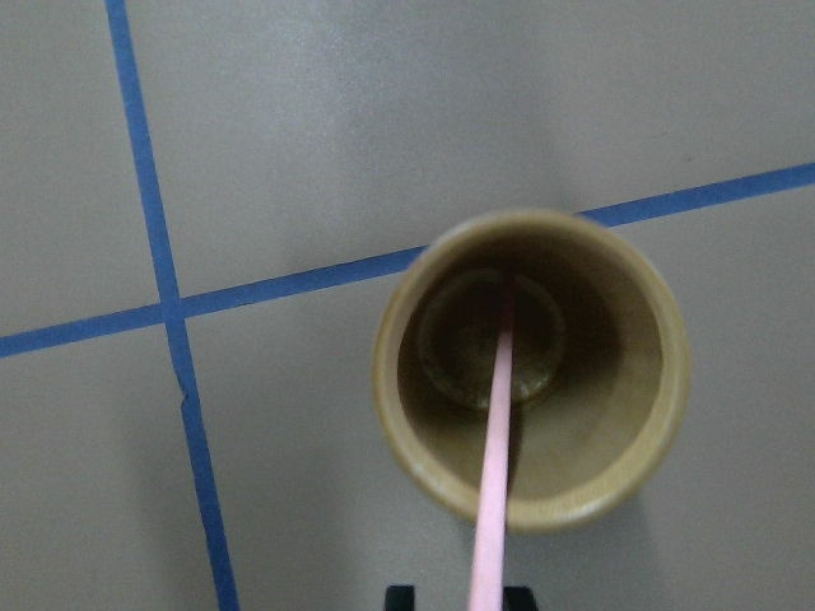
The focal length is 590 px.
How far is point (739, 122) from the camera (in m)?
0.278
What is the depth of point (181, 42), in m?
0.291
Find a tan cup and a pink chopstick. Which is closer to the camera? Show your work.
Tan cup: pixel (613, 444), depth ≈ 16.8 cm
Pink chopstick: pixel (488, 554), depth ≈ 13.0 cm
Comparison: 13.0 < 16.8
Closer to the camera: pink chopstick
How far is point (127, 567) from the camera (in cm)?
28.6
